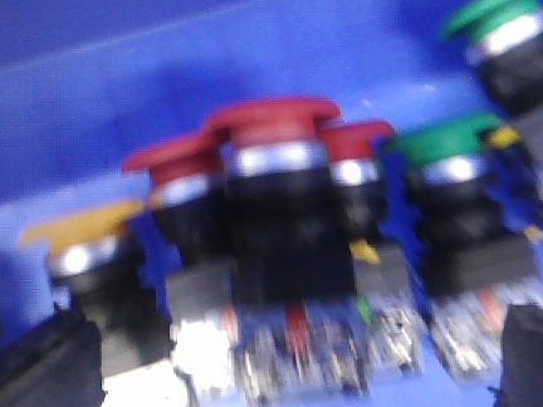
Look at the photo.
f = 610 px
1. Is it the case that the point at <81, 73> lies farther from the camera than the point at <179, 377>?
yes
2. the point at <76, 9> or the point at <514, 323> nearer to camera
point at <514, 323>
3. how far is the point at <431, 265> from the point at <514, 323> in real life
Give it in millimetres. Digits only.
90
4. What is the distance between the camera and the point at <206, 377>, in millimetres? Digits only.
184
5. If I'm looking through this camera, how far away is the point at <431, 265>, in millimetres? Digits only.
187
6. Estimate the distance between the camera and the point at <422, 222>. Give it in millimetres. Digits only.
190
